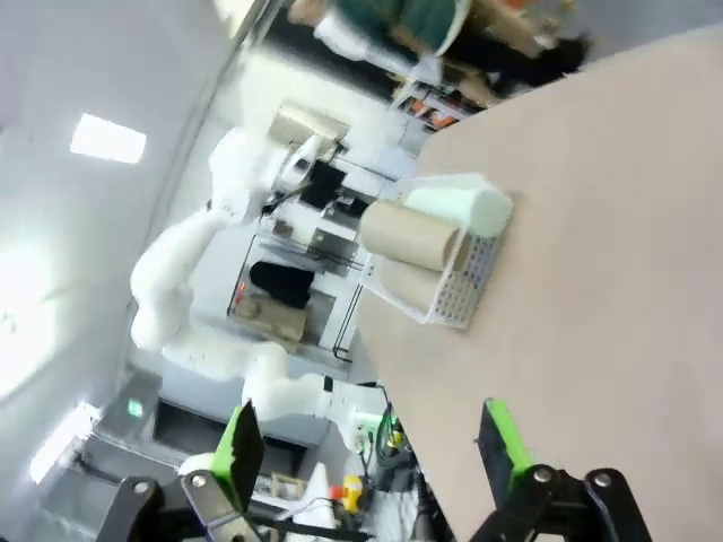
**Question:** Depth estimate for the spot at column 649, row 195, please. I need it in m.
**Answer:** The spot at column 649, row 195 sits about 0.30 m away.

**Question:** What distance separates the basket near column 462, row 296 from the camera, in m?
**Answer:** Its depth is about 0.53 m.

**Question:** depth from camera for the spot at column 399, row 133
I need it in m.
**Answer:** The spot at column 399, row 133 sits about 4.08 m away.

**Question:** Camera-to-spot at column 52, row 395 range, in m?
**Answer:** 2.42 m, roughly.

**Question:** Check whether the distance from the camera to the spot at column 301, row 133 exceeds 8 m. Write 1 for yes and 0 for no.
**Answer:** 0

